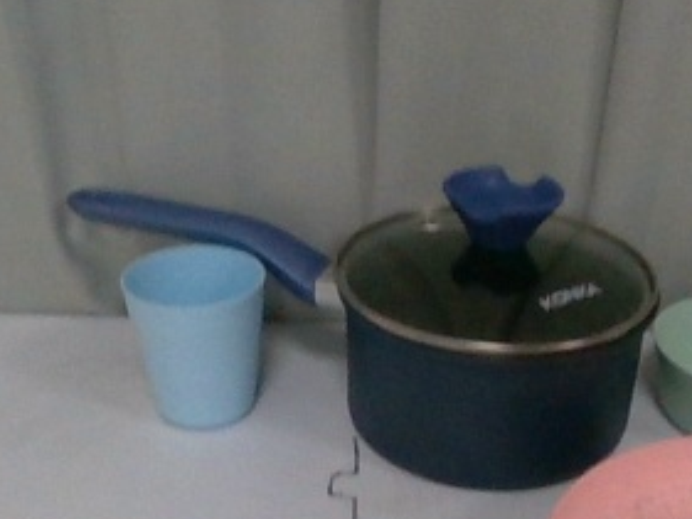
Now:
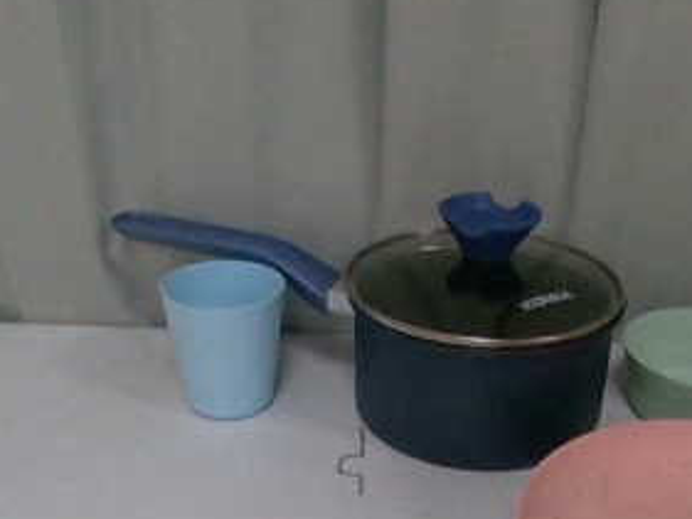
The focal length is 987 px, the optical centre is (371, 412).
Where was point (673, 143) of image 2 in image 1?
out of view
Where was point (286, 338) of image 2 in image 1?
[270, 330]
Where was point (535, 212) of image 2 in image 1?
[555, 191]
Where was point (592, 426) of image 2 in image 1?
[619, 438]
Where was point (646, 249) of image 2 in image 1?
[679, 229]
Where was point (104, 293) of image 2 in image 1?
[64, 278]
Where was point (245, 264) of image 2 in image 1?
[219, 251]
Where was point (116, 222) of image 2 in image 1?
[73, 202]
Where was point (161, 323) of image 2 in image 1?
[127, 316]
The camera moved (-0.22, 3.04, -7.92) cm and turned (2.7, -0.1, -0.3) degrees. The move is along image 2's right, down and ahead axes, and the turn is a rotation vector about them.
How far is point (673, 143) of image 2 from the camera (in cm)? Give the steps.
Same point in image 1: out of view, so can't triangulate
Depth: about 62.2 cm
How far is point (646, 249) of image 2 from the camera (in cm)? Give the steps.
Same point in image 1: (679, 229)
Lens distortion: small
With the camera's turn undone = (679, 229) rotated by (-2.7, 0.1, 0.3) degrees = (679, 278)
Disparity in x = 679 - 646 = 33 px
Pixels from centre = 679 - 371 = 308 px
Depth = (focal length * move right - pixels from centre * move ahead) / disparity = (987 * (-0.22) - 308 * (-7.92)) / 33 = (-217.14 - (-2439.36)) / 33 = 2222.22 / 33 = 67.3 cm
